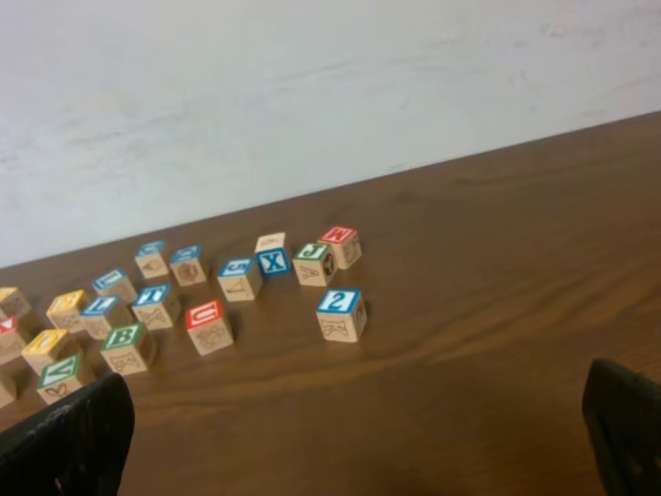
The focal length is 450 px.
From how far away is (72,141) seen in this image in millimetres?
573

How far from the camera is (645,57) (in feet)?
1.855

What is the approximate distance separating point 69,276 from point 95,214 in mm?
95

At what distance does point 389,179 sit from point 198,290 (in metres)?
0.289

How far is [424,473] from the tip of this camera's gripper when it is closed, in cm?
18.8

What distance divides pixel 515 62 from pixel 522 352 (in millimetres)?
414

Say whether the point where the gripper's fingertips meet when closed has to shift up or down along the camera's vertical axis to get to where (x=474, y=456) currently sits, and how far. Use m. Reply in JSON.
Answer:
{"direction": "down", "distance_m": 0.085}

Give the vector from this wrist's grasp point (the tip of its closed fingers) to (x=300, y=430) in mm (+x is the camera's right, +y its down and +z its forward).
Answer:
(-23, 86, 201)

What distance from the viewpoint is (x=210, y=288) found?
473mm

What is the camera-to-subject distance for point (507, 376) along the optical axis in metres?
0.292

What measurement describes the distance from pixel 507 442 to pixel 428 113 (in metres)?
0.441

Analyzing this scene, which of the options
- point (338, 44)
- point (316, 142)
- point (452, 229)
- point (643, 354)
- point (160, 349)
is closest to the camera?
point (643, 354)

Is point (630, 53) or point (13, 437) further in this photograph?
point (630, 53)

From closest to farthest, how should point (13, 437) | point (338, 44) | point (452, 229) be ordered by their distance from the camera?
point (13, 437)
point (452, 229)
point (338, 44)

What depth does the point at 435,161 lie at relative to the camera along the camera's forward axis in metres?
0.617

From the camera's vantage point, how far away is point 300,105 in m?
0.570

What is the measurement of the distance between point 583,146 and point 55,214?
0.707 metres

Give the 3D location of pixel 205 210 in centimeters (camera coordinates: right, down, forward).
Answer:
(-17.3, -5.3, 62.9)

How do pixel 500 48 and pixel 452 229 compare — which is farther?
pixel 500 48

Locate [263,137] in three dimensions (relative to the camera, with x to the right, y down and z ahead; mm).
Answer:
(-87, -145, 586)

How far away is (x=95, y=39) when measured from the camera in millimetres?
520

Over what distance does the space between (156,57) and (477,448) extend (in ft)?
1.733

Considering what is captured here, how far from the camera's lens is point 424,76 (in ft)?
1.844

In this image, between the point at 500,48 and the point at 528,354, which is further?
the point at 500,48

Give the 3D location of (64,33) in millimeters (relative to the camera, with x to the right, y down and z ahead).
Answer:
(-304, -245, 516)

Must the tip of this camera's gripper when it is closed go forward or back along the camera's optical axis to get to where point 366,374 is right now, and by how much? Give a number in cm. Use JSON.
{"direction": "forward", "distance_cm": 22.8}

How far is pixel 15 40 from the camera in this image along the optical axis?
0.517 meters
